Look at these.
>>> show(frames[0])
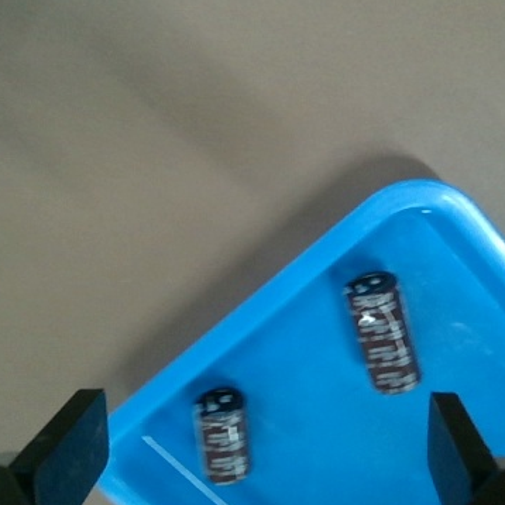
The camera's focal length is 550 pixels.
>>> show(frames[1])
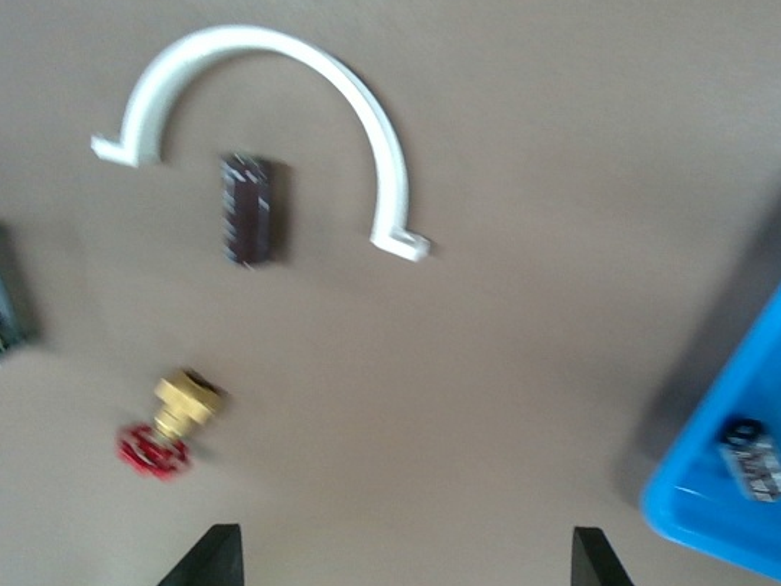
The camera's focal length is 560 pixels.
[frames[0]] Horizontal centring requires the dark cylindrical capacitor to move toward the left.
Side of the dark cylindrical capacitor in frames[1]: left.
